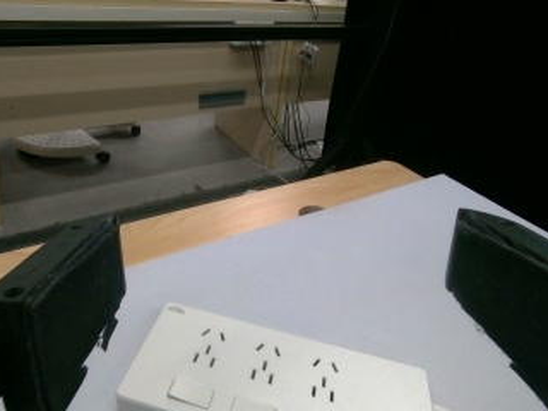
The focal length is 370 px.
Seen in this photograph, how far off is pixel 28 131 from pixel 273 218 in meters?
1.107

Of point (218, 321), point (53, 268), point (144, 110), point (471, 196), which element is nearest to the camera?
point (53, 268)

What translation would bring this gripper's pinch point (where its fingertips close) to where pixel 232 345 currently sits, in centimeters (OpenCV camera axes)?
(-3.4, 10.0, 17.0)

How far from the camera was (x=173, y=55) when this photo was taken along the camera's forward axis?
132.0 centimetres

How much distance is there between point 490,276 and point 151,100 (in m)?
1.440

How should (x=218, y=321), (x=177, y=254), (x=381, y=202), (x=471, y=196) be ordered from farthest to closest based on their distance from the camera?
(x=471, y=196), (x=381, y=202), (x=177, y=254), (x=218, y=321)

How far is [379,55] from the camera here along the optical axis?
1.336m

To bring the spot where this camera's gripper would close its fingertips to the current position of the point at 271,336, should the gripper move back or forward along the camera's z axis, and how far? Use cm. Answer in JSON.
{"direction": "forward", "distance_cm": 18.2}

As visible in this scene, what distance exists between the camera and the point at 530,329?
7.5 centimetres

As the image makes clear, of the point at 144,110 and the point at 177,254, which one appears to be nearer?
the point at 177,254

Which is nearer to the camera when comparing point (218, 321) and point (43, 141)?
point (218, 321)

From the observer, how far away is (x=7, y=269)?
367 millimetres

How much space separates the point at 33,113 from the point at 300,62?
105.9cm

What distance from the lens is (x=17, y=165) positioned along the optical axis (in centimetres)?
161.5

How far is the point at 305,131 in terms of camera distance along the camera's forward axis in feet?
6.144

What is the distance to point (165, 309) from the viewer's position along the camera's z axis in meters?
0.303

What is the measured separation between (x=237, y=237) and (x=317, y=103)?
1515mm

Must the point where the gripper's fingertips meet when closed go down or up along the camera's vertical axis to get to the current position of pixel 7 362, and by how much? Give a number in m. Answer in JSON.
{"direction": "down", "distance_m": 0.018}

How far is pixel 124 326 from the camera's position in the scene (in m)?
0.311

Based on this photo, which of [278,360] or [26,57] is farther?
[26,57]

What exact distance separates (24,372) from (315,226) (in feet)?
1.370

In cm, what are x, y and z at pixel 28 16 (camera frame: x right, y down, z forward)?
(-67.9, -52.4, 97.2)

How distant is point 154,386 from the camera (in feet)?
0.816

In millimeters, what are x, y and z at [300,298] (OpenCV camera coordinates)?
(25, 91, 365)

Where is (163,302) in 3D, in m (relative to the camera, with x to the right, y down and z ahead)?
(-0.103, 0.090, 0.338)

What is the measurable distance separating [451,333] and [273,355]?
0.182m

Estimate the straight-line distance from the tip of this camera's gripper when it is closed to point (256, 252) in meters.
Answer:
0.302
